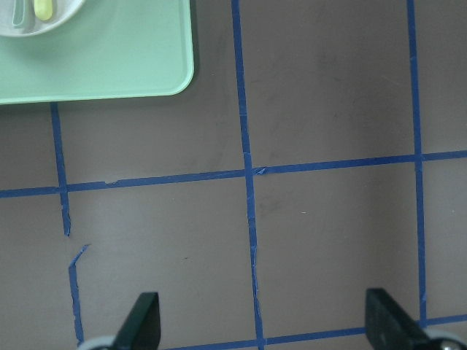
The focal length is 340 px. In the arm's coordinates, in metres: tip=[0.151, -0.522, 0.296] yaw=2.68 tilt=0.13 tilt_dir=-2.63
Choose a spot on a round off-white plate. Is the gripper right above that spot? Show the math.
Round off-white plate: at (34, 28)
Going straight down, the gripper lands at: (230, 218)
Error right in the picture ~ -0.243 m
Error up in the picture ~ 0.249 m
Picture right, in the arm's axes = (cos(yaw), sin(yaw)) = (cos(2.68), sin(2.68)) = (-0.895, 0.445)
Picture up, in the arm's axes = (-sin(yaw), cos(yaw)) = (-0.445, -0.895)
Move = error right * picture right + error up * picture up = -0.243 * (-0.895, 0.445) + 0.249 * (-0.445, -0.895) = (0.107, -0.331) m
Target = tip + move = (0.151, -0.522) + (0.107, -0.331) = (0.258, -0.853) m
Distance to move = sqrt(0.107**2 + (-0.331)**2) = 0.348 m
Lined up (within 0.02 m)? 0.348 >= 0.02, so no
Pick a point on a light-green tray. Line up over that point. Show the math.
Light-green tray: at (120, 47)
Going straight down, the gripper lands at: (230, 218)
Error right in the picture ~ -0.136 m
Error up in the picture ~ 0.225 m
Picture right, in the arm's axes = (cos(yaw), sin(yaw)) = (cos(2.68), sin(2.68)) = (-0.895, 0.445)
Picture up, in the arm's axes = (-sin(yaw), cos(yaw)) = (-0.445, -0.895)
Move = error right * picture right + error up * picture up = -0.136 * (-0.895, 0.445) + 0.225 * (-0.445, -0.895) = (0.022, -0.262) m
Target = tip + move = (0.151, -0.522) + (0.022, -0.262) = (0.173, -0.784) m
Distance to move = sqrt(0.022**2 + (-0.262)**2) = 0.263 m
Already lined up (within 0.02 m)? 0.263 >= 0.02, so no
